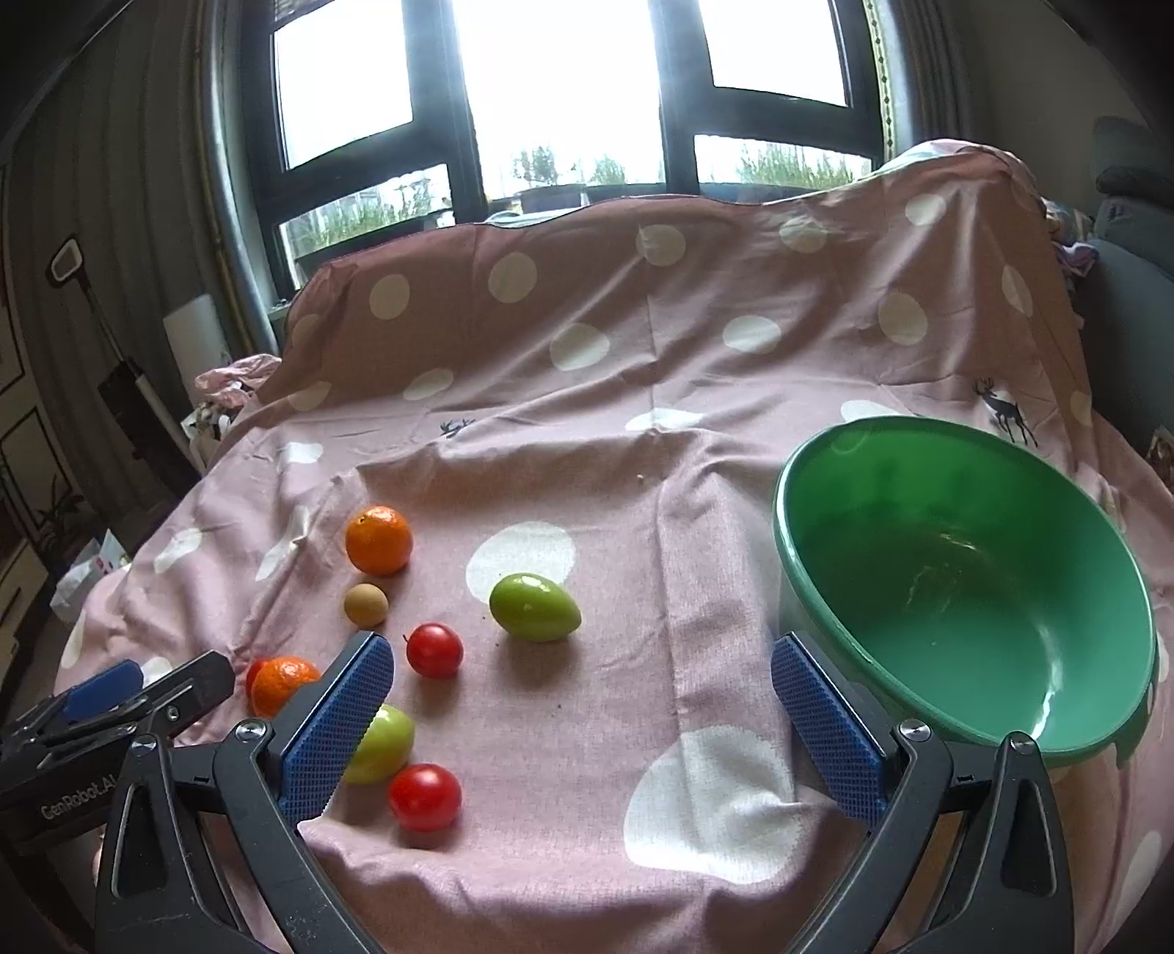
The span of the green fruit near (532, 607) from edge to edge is 4.1 cm.
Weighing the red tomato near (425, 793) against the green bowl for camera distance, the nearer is the red tomato.
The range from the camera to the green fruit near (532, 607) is 21.1 cm.
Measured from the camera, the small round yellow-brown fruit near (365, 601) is 23.7 cm away.
